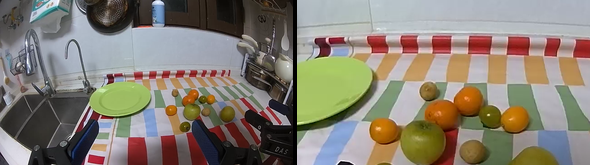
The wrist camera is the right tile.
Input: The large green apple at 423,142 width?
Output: 50 millimetres
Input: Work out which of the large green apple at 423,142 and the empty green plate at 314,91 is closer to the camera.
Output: the large green apple
